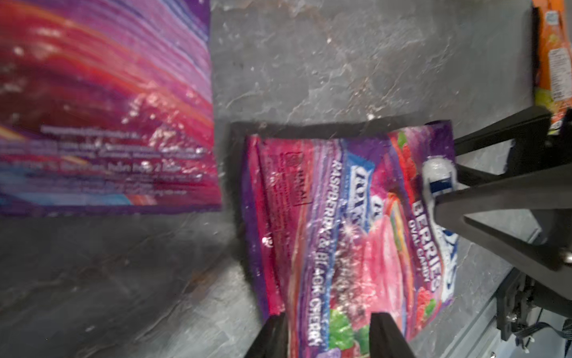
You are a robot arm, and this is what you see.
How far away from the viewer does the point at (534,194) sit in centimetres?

11.3

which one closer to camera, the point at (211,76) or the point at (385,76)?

point at (211,76)

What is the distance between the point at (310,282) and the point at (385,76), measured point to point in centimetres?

12.4

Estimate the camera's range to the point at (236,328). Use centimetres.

12.7

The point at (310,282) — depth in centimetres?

11.7

